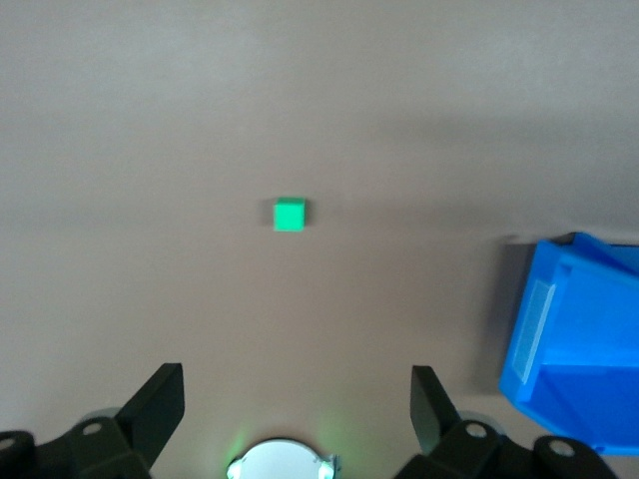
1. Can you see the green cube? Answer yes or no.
Yes.
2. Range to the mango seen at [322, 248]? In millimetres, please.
Can't see any mango.
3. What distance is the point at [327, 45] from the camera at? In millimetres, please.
Approx. 436mm.
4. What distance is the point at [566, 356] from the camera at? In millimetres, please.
Approx. 585mm.
